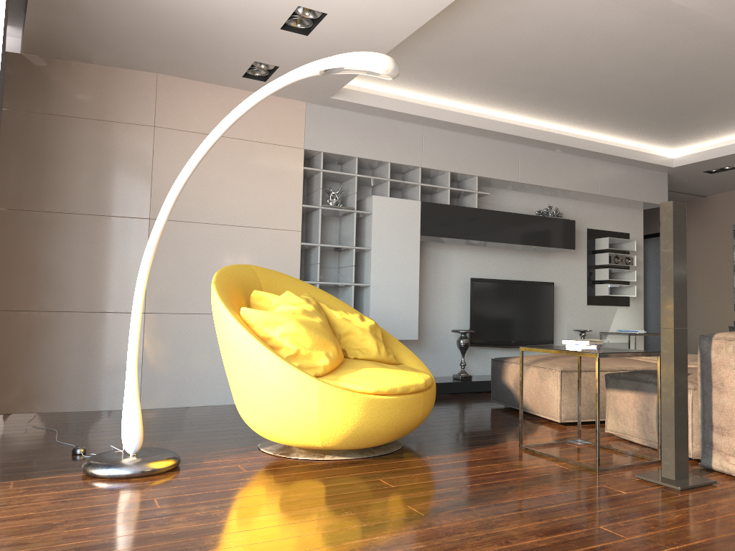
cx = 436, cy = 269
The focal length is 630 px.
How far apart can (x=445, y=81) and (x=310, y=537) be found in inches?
162

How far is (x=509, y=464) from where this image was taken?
3108 mm

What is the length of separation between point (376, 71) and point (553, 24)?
223cm

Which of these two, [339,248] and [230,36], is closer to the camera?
[230,36]

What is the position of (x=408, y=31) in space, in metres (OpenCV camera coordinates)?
(-0.18, -1.49, 3.96)

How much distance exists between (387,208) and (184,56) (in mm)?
2061

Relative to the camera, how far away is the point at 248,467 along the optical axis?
2.95 meters

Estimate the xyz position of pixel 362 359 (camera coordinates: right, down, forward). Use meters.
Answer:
(-0.43, 0.52, 3.63)

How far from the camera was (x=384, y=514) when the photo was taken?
7.53 feet

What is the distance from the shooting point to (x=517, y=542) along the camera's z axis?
6.68 ft

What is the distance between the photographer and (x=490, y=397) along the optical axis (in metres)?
5.67

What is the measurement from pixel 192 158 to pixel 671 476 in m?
2.58

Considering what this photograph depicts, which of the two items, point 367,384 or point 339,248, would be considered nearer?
point 367,384

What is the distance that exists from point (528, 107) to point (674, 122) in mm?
1543

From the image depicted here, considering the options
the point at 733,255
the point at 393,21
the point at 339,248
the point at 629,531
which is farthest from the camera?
the point at 733,255

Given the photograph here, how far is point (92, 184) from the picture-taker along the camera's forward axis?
4543 mm

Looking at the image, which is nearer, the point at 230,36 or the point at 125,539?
the point at 125,539

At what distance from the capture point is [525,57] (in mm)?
4782

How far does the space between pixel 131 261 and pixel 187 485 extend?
8.20ft

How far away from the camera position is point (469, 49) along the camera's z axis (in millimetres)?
4660

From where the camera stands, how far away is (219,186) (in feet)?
16.2

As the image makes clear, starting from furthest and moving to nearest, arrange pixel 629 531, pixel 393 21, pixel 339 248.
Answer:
pixel 339 248, pixel 393 21, pixel 629 531

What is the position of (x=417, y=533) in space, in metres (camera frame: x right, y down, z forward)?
(-0.07, 0.88, 2.11)
